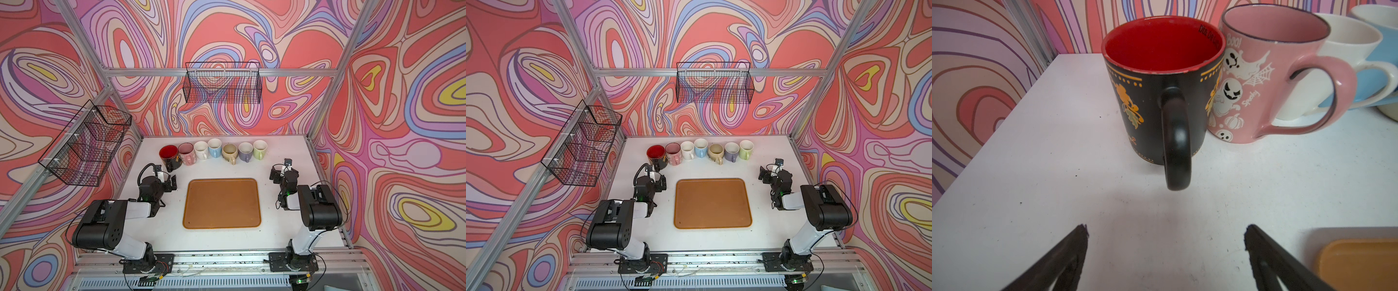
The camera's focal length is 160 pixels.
jaw alignment to the pink ghost mug near (1260, 88): Right by 83mm; up by 64mm
forward gap from the gripper tips along the approach axis to the pink ghost mug near (1260, 88): 87mm
